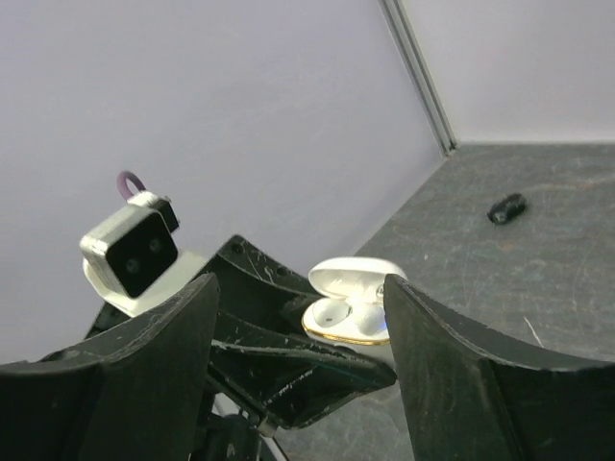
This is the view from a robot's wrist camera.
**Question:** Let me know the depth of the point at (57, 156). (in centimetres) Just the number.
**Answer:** 53.7

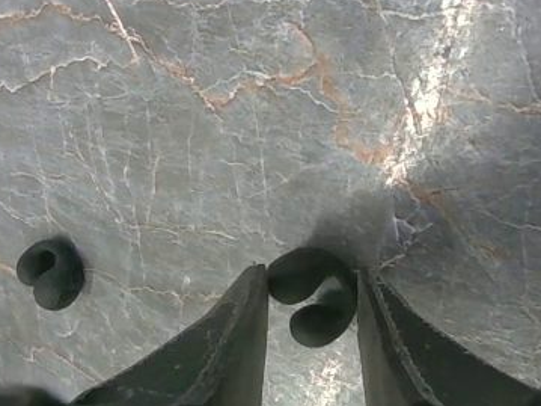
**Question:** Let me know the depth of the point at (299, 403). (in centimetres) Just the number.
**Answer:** 18.0

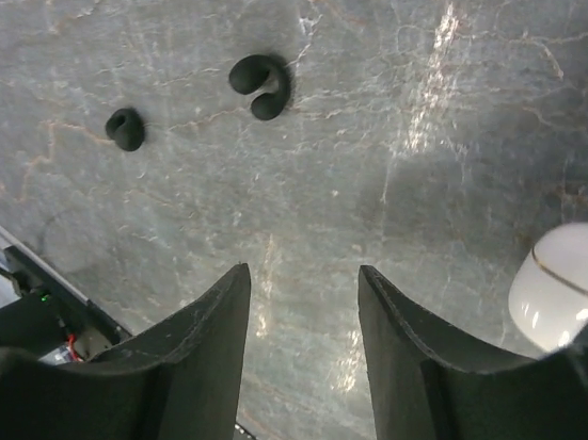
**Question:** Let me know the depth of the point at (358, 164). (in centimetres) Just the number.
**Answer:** 16.8

